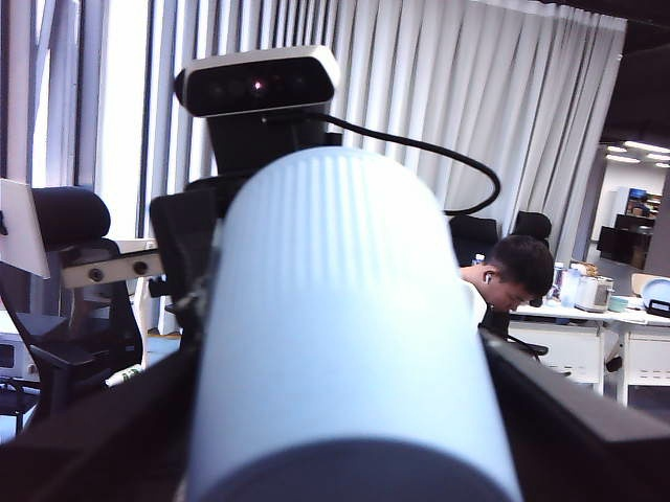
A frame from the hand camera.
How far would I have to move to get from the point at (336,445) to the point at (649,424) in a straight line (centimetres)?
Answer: 5.6 centimetres
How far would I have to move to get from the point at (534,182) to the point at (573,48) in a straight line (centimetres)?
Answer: 84.9 centimetres
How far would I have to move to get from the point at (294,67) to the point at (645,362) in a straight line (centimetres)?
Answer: 291.5 centimetres
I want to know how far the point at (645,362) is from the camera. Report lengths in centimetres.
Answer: 253.2 centimetres
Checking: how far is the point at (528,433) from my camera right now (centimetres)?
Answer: 10.6 centimetres
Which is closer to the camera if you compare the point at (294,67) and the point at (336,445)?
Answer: The point at (336,445)
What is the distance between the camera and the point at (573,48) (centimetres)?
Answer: 298.9 centimetres
